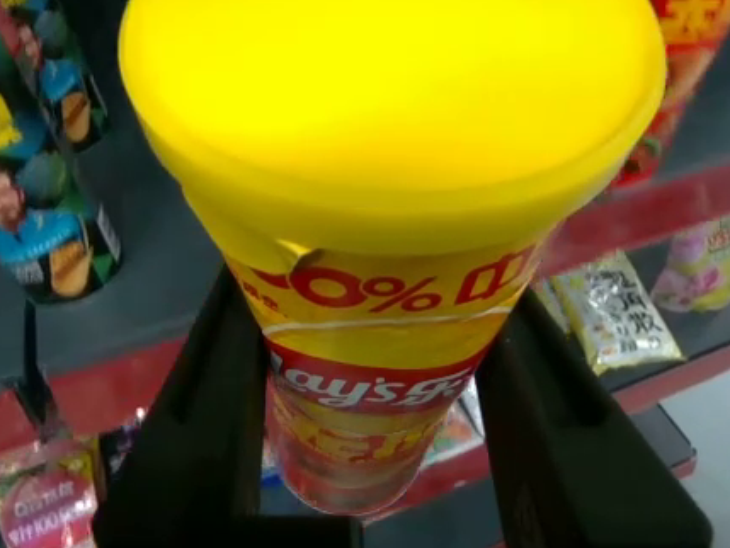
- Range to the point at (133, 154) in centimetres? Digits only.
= 41
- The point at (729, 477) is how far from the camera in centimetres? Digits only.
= 122
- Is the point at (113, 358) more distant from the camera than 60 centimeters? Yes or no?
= no
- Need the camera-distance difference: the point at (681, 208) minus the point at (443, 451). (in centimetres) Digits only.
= -29
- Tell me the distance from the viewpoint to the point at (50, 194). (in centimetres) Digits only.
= 27
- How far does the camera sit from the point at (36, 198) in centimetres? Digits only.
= 26
